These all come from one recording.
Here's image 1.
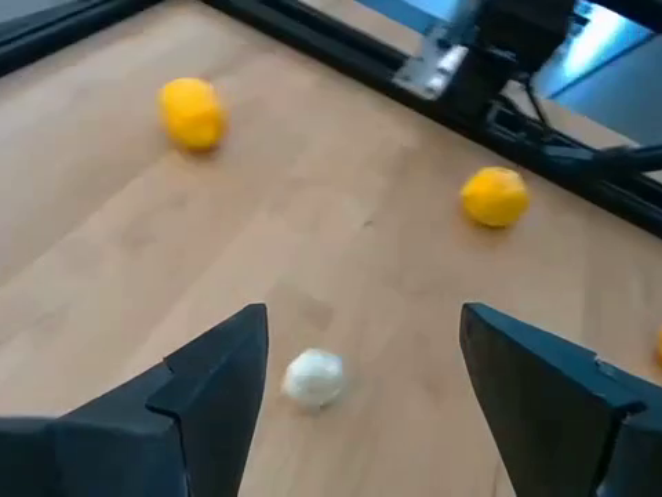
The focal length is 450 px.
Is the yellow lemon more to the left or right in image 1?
Right.
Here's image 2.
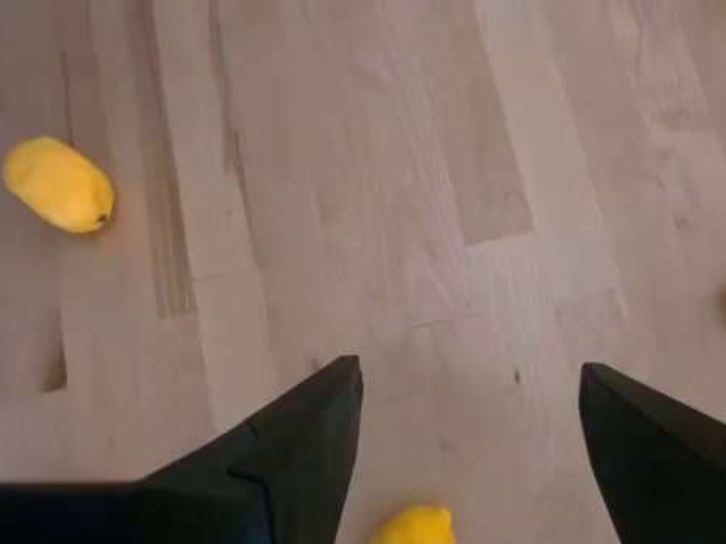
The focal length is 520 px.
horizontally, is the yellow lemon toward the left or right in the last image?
Left.
